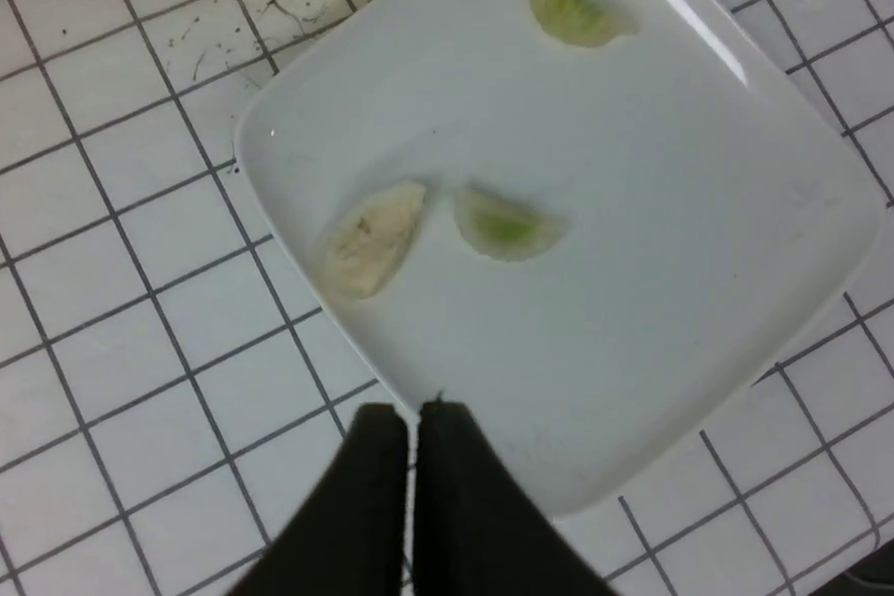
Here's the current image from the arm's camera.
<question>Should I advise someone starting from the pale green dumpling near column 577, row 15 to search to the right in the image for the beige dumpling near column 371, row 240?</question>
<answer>no</answer>
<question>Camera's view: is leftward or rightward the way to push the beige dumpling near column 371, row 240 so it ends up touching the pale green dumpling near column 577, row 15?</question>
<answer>rightward</answer>
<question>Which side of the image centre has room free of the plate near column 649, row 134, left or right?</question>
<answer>left</answer>
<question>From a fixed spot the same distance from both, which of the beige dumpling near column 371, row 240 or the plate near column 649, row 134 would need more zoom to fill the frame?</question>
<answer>the beige dumpling</answer>
